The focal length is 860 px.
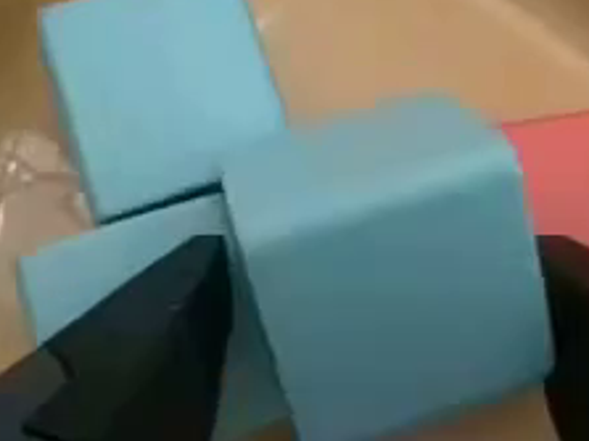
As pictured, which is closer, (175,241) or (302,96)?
(175,241)

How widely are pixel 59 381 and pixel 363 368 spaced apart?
3.4 cm

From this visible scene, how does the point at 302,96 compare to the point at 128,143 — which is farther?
the point at 302,96

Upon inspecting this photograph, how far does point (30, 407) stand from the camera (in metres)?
0.066

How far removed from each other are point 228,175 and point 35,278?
0.091 feet

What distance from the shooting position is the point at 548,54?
0.140 m

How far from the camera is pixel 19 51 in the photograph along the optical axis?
5.17 inches

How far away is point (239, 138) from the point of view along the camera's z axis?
10.7cm

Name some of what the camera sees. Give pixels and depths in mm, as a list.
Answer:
- blue block [384,270]: 90 mm

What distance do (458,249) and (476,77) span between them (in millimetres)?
57

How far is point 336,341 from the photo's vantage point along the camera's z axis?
9.1cm

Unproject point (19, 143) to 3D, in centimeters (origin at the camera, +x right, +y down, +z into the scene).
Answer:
(-4.2, -1.2, 13.1)

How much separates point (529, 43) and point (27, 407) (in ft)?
0.343

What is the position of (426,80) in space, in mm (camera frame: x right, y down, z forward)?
(22, -23, 138)

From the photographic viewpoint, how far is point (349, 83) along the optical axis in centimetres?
13.7

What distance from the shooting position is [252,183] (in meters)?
0.095

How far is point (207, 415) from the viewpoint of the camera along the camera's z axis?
97 millimetres
